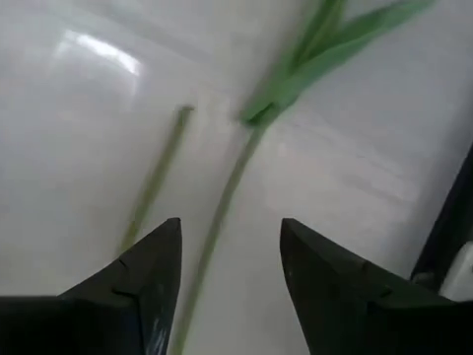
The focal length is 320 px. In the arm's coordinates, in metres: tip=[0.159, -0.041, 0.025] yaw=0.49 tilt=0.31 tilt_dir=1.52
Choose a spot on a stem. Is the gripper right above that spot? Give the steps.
Stem: at (155, 180)
Going straight down, the gripper lands at: (215, 215)
Offset right in the picture: about -0.026 m
Offset up in the picture: about 0.016 m
Picture right, in the arm's axes = (cos(yaw), sin(yaw)) = (cos(0.49), sin(0.49)) = (0.882, 0.471)
Picture up, in the arm's axes = (-sin(yaw), cos(yaw)) = (-0.471, 0.882)
Move = offset right * picture right + offset up * picture up = -0.026 * (0.882, 0.471) + 0.016 * (-0.471, 0.882) = (-0.030, 0.002) m
New position = tip + move = (0.159, -0.041) + (-0.030, 0.002) = (0.129, -0.039) m
Distance to move = sqrt((-0.030)^2 + 0.002^2) = 0.030 m
Lined up (within 0.02 m)? 0.030 >= 0.02, so no
